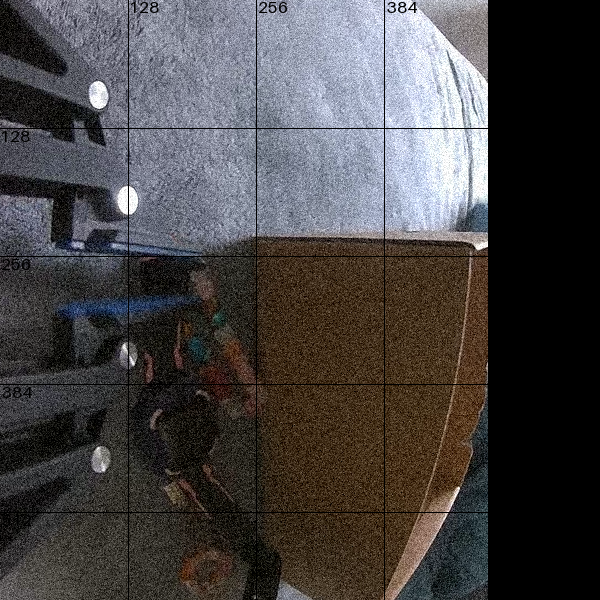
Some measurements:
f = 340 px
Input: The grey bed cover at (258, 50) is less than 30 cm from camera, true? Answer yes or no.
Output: Yes.
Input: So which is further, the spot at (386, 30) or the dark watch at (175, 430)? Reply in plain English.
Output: It would be the spot at (386, 30).
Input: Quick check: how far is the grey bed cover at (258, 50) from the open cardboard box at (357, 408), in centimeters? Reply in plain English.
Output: roughly 19.7 cm
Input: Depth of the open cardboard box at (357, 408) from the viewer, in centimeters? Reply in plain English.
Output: It's roughly 14.7 cm from the lens.
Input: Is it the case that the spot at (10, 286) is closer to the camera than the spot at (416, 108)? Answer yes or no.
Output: Yes.
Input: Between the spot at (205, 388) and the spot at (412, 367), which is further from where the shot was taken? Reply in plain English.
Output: The farther one is the spot at (205, 388).
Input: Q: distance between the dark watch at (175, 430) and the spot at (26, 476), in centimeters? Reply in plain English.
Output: Just about 10.3 cm.
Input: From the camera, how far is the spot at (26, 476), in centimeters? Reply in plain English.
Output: Approximately 4.8 cm.
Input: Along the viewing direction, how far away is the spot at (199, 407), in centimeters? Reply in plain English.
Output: 15.8 cm.
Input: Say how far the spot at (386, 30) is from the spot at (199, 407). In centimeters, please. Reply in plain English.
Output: Best guess: 39.5 cm.
